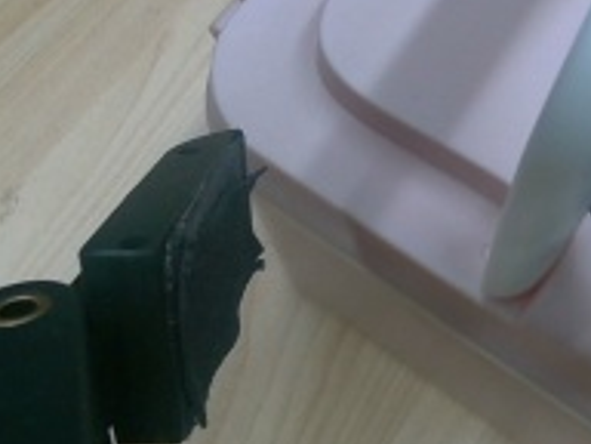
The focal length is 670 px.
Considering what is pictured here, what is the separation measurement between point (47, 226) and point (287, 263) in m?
0.101

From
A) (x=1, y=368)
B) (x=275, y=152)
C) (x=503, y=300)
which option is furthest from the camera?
(x=275, y=152)

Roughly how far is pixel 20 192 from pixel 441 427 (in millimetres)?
193

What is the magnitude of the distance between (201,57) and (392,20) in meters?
0.172

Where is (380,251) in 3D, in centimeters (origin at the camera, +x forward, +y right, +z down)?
(13.7, 1.8, 0.6)

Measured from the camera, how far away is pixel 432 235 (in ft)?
0.440

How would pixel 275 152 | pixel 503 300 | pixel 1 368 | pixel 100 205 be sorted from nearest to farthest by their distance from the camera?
pixel 1 368
pixel 503 300
pixel 275 152
pixel 100 205

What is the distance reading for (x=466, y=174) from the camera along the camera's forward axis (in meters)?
0.137

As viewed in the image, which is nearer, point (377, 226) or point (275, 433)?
point (377, 226)

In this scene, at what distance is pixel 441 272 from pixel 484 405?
0.390 feet

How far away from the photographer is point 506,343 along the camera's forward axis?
12.7cm

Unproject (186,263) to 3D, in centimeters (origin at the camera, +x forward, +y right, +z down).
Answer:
(8.1, -1.2, 0.5)

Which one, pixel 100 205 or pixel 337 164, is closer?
pixel 337 164

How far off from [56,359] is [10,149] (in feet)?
0.825

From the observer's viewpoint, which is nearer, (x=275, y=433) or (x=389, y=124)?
(x=389, y=124)

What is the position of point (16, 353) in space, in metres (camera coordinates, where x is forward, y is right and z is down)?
(0.070, -0.027, 0.013)

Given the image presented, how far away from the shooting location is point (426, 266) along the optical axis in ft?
0.436

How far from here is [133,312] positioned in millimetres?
79

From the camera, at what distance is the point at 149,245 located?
0.257ft

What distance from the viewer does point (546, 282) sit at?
12.2 centimetres

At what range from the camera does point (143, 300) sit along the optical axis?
78mm

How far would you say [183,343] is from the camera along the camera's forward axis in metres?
0.080
